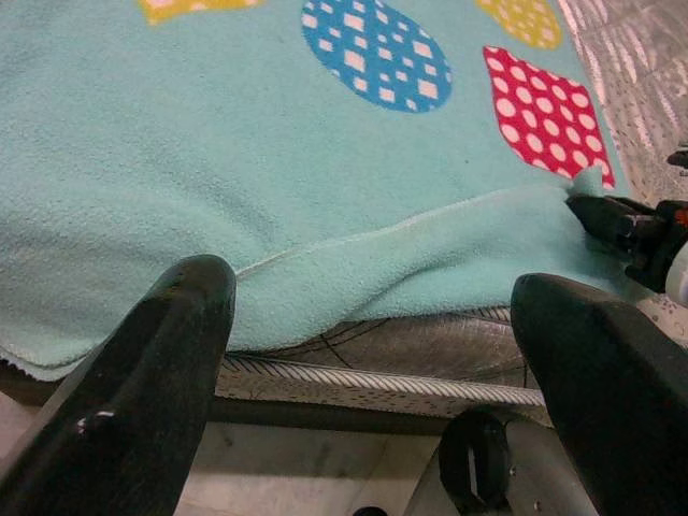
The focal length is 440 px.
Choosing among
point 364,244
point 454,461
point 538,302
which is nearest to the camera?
point 538,302

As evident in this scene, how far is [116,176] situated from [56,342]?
0.255ft

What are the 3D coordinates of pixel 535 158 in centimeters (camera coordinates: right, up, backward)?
(15.2, 8.3, -36.4)

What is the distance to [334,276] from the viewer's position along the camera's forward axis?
209 millimetres

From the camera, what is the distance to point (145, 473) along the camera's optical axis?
0.061 meters

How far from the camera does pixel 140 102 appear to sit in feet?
0.723

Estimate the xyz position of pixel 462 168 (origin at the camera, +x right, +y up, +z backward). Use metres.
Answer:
(0.078, 0.064, -0.311)

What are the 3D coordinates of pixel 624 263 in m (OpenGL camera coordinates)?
(0.204, -0.004, -0.330)

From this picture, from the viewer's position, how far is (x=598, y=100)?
1.520 feet

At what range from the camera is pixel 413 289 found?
0.230 meters

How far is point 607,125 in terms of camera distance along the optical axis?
0.459m

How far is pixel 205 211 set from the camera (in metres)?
0.205

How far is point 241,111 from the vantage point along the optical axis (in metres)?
0.247

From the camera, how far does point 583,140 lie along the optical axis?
412mm

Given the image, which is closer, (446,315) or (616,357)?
(616,357)

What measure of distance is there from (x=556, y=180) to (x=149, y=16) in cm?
31.3

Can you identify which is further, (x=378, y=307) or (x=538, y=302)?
(x=378, y=307)

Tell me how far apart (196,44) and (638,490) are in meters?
0.282

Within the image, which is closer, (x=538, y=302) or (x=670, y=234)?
(x=538, y=302)

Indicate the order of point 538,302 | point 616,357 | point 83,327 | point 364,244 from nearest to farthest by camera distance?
point 616,357 < point 538,302 < point 83,327 < point 364,244

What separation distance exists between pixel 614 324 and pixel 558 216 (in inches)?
11.04

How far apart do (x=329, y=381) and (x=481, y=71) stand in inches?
11.77

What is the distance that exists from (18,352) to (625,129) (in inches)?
22.03
